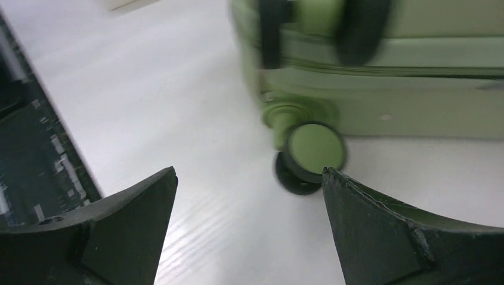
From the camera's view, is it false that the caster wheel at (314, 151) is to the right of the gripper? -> no
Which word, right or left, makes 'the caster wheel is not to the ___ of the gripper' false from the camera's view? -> right
